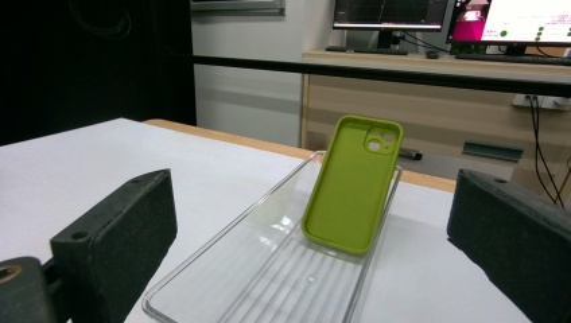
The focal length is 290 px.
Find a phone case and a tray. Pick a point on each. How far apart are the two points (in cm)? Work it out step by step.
Phone case: pixel (344, 211), depth ≈ 30.7 cm
Tray: pixel (263, 276), depth ≈ 25.9 cm
Offset across the image ≈ 9.5 cm
Depth offset = 30.7 - 25.9 = 4.8 cm
Straight-line distance = √(offset across the image² + depth offset²) = √(9.5² + 4.8²) = 10.6 cm
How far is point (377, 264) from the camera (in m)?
0.279
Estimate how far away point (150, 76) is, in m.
1.602
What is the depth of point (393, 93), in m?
1.384
